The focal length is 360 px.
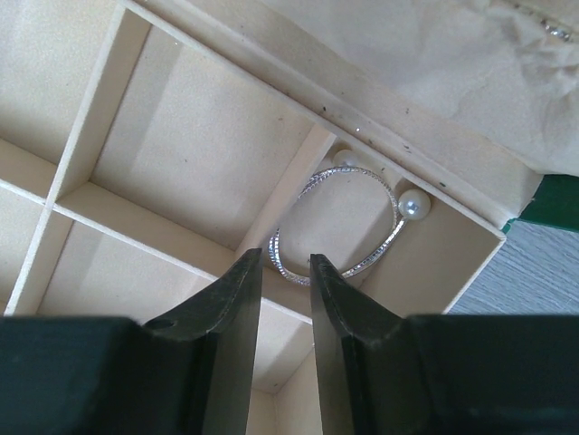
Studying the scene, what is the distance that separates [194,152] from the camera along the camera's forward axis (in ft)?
0.528

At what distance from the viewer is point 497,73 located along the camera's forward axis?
7.5cm

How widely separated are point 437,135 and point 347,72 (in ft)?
0.118

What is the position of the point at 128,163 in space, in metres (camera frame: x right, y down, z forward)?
(-0.073, -0.024, 0.160)

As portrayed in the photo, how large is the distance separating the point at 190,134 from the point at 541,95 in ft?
0.423

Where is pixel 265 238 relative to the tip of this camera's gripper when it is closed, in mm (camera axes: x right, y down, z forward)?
(-8, -8, 6)

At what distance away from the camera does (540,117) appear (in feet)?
0.266

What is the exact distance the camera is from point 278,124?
0.159 meters

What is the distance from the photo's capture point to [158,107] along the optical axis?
15.2 cm

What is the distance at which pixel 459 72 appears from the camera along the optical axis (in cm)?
7.8

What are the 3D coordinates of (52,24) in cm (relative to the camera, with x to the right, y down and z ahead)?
(-9.3, -7.5, 13.6)

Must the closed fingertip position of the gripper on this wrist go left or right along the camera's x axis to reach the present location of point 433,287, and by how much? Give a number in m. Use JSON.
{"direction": "right", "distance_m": 0.062}

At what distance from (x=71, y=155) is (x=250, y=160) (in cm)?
7.2

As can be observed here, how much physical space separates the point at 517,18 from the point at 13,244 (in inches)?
8.26

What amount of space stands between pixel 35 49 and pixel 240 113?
0.083m

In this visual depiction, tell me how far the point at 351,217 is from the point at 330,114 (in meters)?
0.082

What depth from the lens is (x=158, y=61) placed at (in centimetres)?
14.5

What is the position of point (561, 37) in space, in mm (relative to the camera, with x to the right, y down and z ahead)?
(47, -31, 61)

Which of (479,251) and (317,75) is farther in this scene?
(479,251)

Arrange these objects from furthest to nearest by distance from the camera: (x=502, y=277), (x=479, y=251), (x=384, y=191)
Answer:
(x=502, y=277), (x=384, y=191), (x=479, y=251)

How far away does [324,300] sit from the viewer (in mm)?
92

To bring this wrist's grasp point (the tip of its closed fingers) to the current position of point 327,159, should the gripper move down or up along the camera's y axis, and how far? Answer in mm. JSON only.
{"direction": "up", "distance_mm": 45}

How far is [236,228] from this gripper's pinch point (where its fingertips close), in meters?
0.039

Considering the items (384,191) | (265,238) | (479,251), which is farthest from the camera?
(384,191)

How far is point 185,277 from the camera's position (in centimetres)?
18.5

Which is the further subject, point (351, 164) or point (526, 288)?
point (526, 288)
